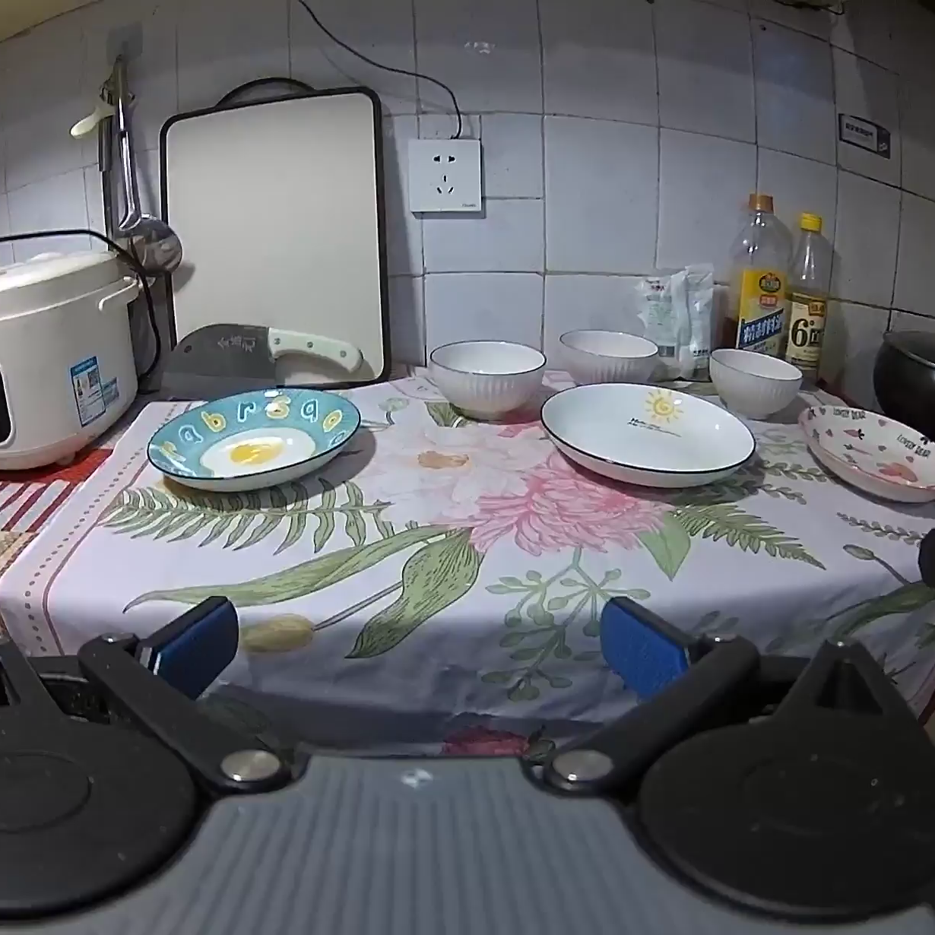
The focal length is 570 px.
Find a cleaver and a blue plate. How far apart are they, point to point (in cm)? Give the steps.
Cleaver: at (216, 351), depth ≈ 65.0 cm
Blue plate: at (249, 441), depth ≈ 54.4 cm
Offset across the image ≈ 13.9 cm
Depth offset = 65.0 - 54.4 = 10.6 cm
Distance = √(offset across the image² + depth offset²) = √(13.9² + 10.6²) = 17.5 cm
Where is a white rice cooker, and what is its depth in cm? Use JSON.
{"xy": [30, 348], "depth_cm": 45.1}
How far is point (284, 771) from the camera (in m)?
0.062
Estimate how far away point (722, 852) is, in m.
0.042
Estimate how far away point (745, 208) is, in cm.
60.2
